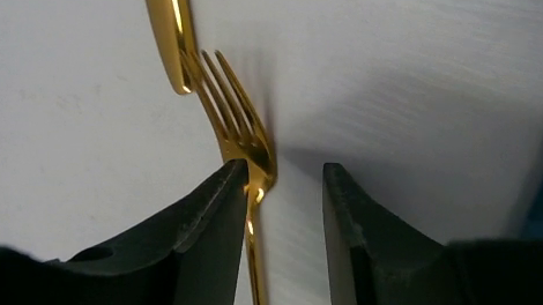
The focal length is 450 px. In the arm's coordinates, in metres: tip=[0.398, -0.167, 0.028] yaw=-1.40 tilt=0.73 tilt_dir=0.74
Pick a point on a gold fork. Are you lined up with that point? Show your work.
Gold fork: pixel (235, 118)
Spot straight below the gripper: (296, 162)
Gap right in the picture: about -0.024 m
Gap up in the picture: about 0.013 m
Picture right, in the arm's axes = (cos(yaw), sin(yaw)) = (cos(-1.40), sin(-1.40)) = (0.170, -0.985)
Picture up, in the arm's axes = (-sin(yaw), cos(yaw)) = (0.985, 0.170)
Move = gap right * picture right + gap up * picture up = -0.024 * (0.170, -0.985) + 0.013 * (0.985, 0.170) = (0.009, 0.026) m
Target = tip + move = (0.398, -0.167) + (0.009, 0.026) = (0.407, -0.141) m
Length of the move = sqrt(0.009^2 + 0.026^2) = 0.028 m
Lined up (within 0.02 m)? 0.028 >= 0.02, so no
